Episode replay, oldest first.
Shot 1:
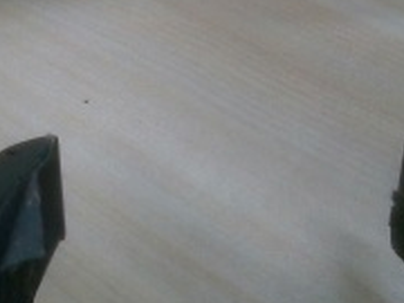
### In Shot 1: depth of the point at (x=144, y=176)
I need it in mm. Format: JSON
{"answer_mm": 138}

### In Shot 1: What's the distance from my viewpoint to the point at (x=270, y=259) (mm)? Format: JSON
{"answer_mm": 127}

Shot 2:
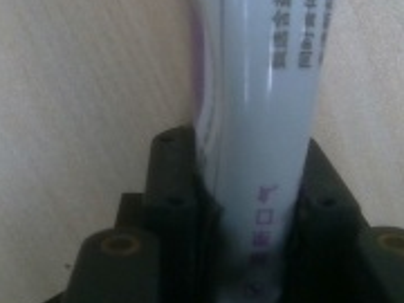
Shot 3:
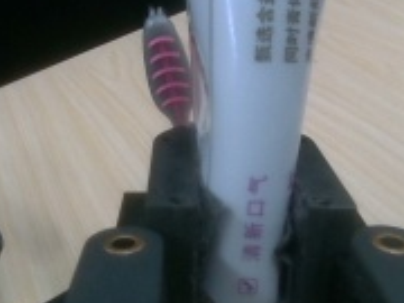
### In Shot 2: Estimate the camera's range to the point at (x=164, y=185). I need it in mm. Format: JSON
{"answer_mm": 78}

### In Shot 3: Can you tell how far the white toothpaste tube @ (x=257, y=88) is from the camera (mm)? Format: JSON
{"answer_mm": 69}

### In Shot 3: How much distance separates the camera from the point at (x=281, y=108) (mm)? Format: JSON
{"answer_mm": 71}

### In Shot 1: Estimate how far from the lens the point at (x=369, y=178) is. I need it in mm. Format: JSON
{"answer_mm": 135}

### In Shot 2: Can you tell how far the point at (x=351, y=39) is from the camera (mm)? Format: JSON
{"answer_mm": 107}

